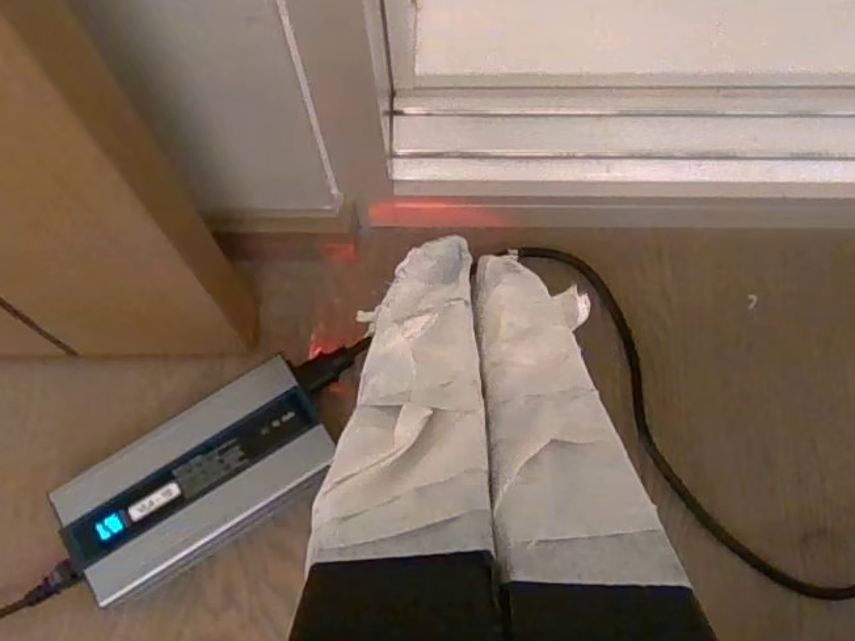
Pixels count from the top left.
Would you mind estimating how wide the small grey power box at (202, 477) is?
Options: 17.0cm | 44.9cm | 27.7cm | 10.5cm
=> 10.5cm
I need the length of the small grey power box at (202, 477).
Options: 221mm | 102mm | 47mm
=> 221mm
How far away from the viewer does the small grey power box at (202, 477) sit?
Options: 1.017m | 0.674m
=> 0.674m
